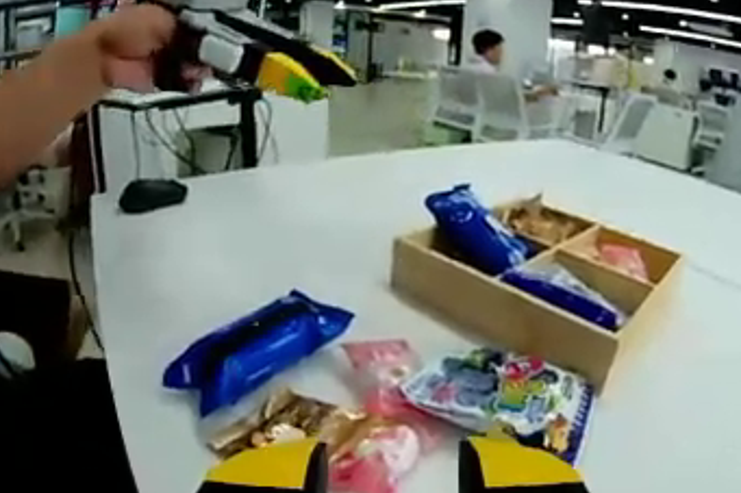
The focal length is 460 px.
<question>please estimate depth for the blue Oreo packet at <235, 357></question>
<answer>approx. 0.235 m</answer>
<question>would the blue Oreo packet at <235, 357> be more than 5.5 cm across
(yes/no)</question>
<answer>no</answer>
